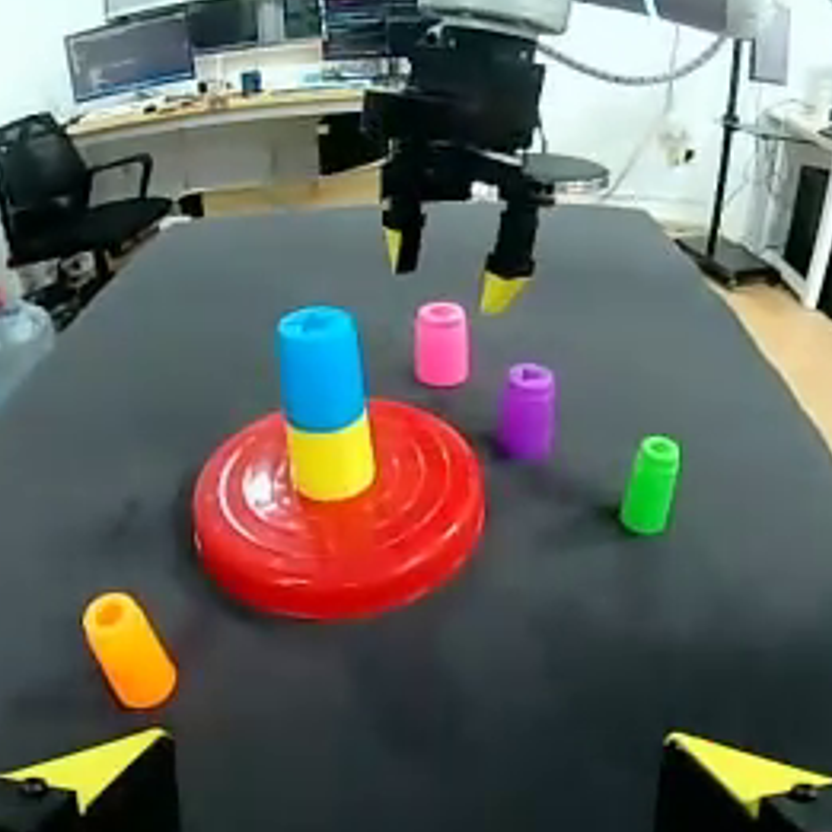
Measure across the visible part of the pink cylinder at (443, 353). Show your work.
Real size ≈ 6.4 cm
Endpoints: (443, 304), (443, 387)
Size in the image = 387 − 304 = 83 px
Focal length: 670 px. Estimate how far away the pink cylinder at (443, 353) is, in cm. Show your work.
Distance from the camera = focal length × real size ÷ size in the image = 670 × 6.4 ÷ 83 = 51.7 cm
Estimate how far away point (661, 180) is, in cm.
311.2
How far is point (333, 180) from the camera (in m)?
2.949
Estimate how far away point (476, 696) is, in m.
0.301
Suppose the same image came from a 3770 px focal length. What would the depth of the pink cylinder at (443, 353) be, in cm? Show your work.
Distance from the camera = focal length × real size ÷ size in the image = 3770 × 6.4 ÷ 83 = 290.7 cm
